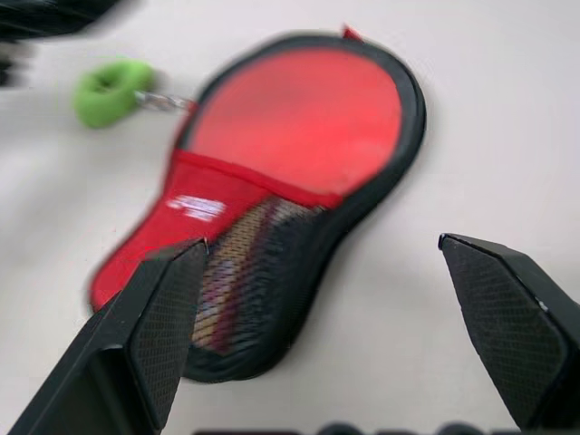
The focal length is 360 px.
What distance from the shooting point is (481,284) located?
0.273 feet

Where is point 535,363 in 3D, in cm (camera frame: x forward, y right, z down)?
(6.5, 4.6, 2.7)

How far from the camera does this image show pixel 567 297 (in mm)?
66

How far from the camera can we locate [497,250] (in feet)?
0.27

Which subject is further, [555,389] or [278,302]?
[278,302]

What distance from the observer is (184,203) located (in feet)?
0.70

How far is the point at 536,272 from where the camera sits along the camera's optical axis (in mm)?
73

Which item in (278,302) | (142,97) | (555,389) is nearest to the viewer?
(555,389)

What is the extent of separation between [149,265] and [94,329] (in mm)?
18

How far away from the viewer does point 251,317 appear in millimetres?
169

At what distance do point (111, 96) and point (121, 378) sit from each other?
11.38 inches

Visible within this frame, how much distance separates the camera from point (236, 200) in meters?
0.20

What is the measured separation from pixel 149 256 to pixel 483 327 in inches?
3.11

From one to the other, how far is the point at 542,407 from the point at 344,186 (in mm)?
144

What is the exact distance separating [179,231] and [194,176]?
0.04 metres

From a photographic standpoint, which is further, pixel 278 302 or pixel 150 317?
pixel 278 302

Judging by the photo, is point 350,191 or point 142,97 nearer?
point 350,191

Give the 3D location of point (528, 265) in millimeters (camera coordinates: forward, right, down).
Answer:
(74, 51, 10)

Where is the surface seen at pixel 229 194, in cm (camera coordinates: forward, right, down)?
(20.6, -3.2, -1.3)

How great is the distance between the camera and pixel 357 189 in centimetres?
19.5

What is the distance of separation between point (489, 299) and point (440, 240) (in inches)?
1.11

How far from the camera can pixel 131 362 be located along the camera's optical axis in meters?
0.06

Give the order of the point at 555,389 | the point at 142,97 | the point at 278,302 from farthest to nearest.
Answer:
the point at 142,97 > the point at 278,302 > the point at 555,389
